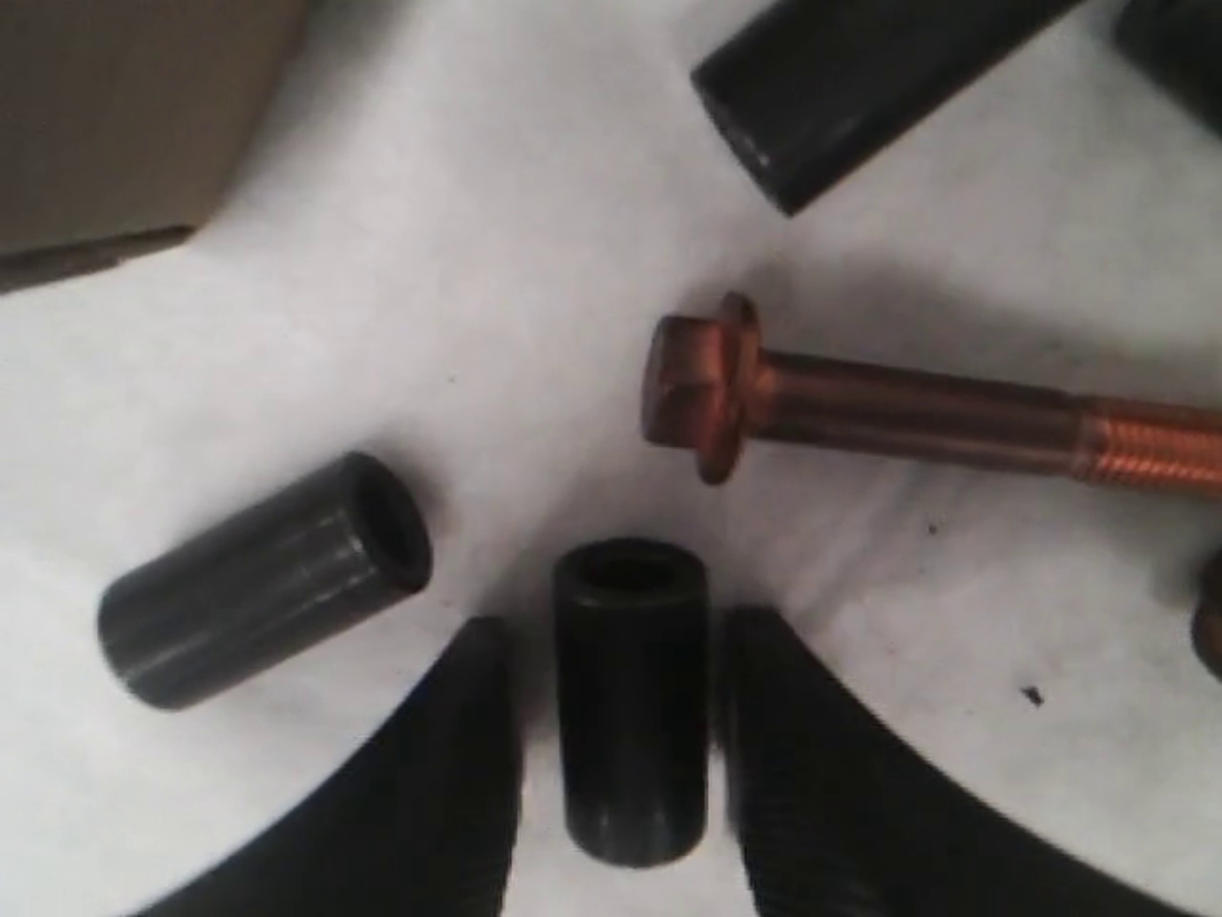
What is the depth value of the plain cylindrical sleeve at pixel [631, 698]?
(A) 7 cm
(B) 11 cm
B
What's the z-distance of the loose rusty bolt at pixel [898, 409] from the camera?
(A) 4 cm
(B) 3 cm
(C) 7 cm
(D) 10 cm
D
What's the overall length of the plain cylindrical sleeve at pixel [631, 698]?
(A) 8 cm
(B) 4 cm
B
